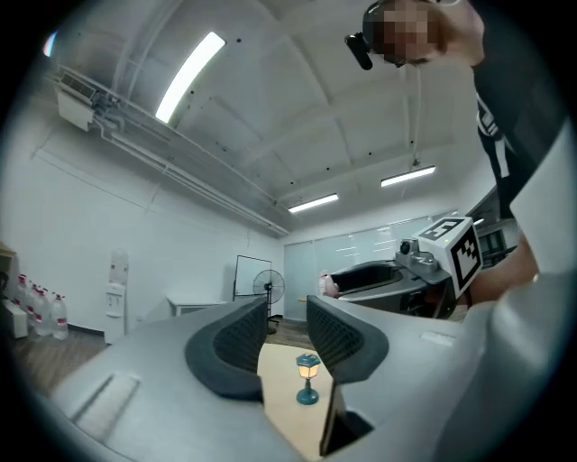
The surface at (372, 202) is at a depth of 142.1 inches.
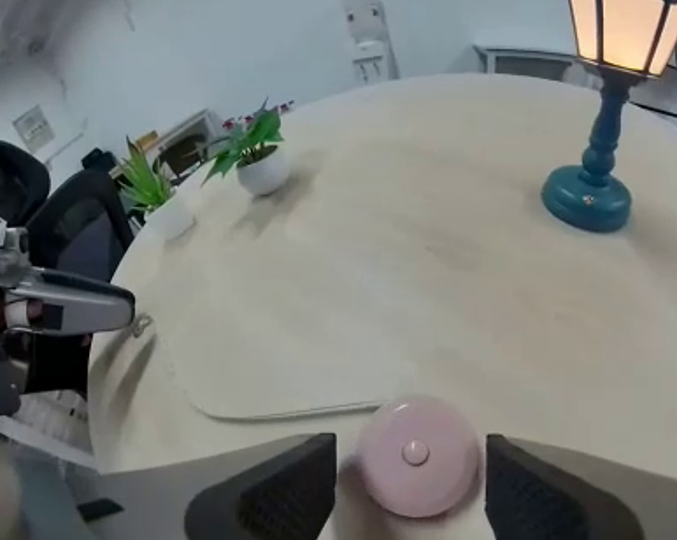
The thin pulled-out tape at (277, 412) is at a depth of 5.4 inches.
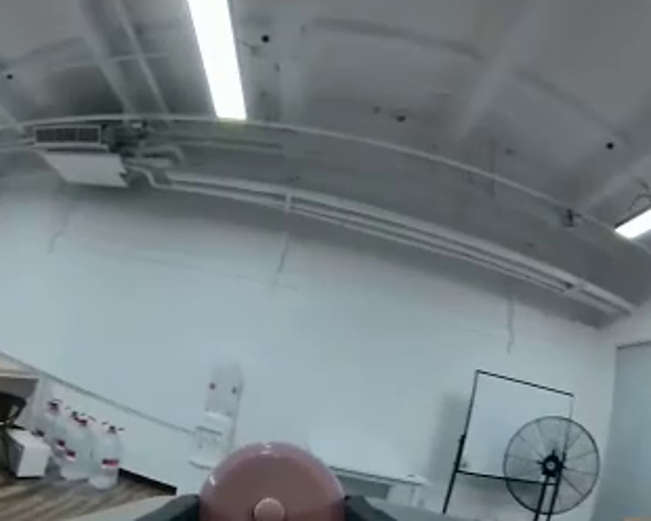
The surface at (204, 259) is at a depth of 116.5 inches.
